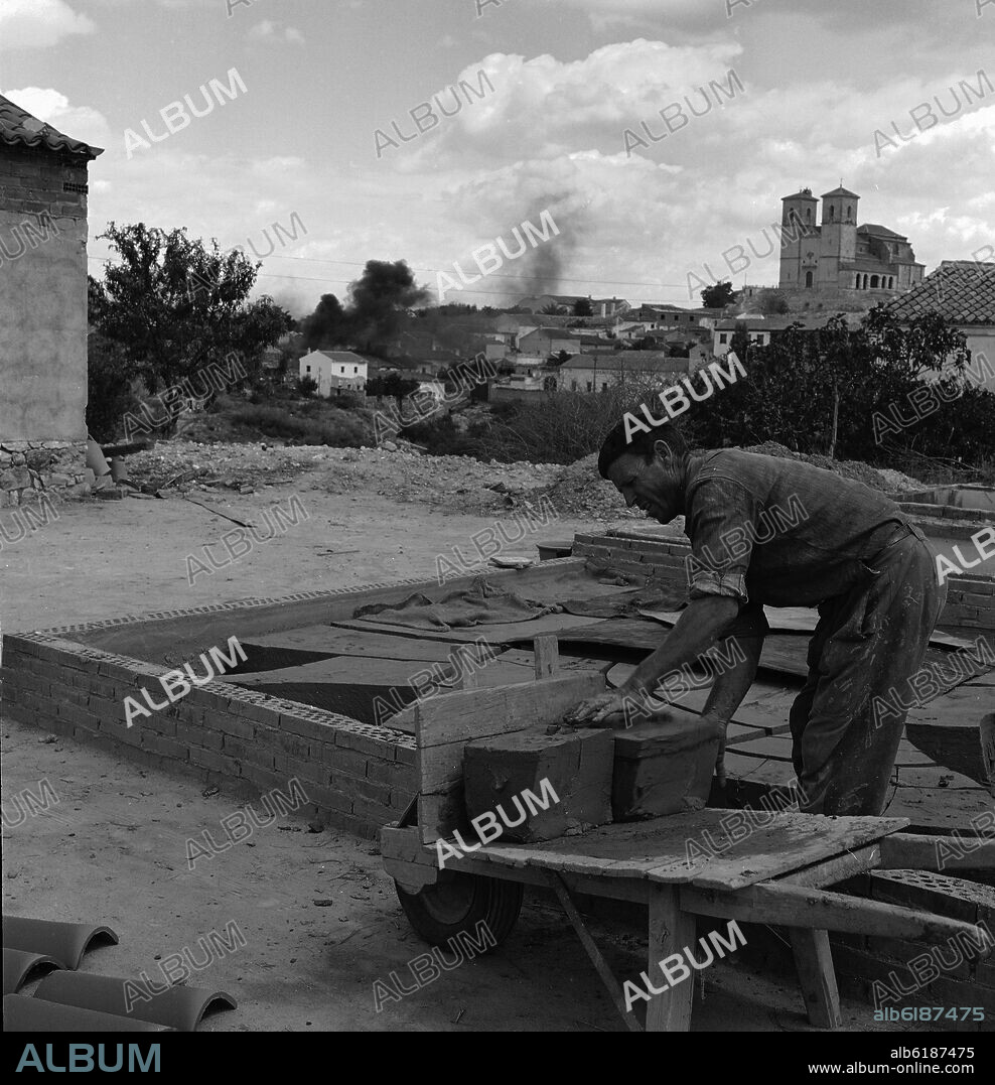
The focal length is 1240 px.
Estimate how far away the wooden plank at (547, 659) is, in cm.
424.2
